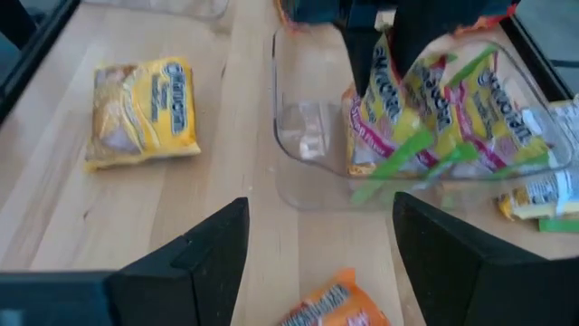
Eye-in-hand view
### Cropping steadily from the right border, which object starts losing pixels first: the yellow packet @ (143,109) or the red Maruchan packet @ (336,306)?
the red Maruchan packet

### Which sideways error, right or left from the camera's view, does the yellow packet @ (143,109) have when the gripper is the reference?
left

